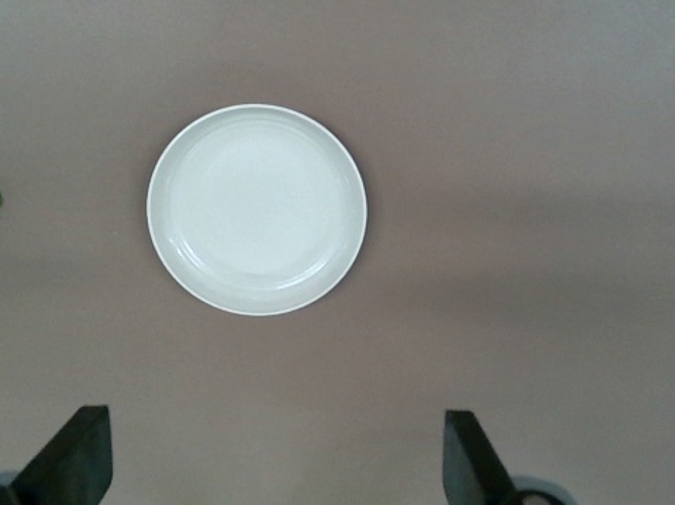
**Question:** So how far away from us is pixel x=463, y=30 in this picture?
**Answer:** The camera is 49.2 cm from pixel x=463, y=30.

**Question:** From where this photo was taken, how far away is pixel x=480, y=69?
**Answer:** The depth is 50.4 cm.

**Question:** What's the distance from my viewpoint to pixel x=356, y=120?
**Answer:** Its depth is about 51.4 cm.

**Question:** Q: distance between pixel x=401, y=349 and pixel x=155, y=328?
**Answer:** Just about 25.1 cm.

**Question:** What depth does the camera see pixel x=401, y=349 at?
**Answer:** 59.0 cm from the camera.

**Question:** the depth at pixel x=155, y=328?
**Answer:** About 57.2 cm from the camera.

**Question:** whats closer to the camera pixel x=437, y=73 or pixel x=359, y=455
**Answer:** Pixel x=437, y=73, by the look of it.

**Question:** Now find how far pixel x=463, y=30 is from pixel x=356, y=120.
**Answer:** Close to 12.3 cm.

